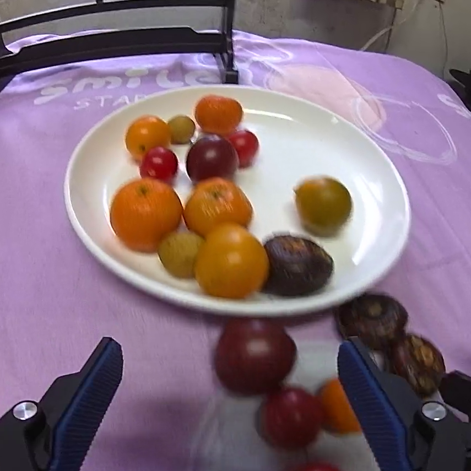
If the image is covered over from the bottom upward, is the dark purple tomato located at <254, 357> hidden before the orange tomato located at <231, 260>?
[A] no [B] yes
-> [B]
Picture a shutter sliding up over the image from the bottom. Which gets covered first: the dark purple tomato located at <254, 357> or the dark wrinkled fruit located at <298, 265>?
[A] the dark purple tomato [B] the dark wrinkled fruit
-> [A]
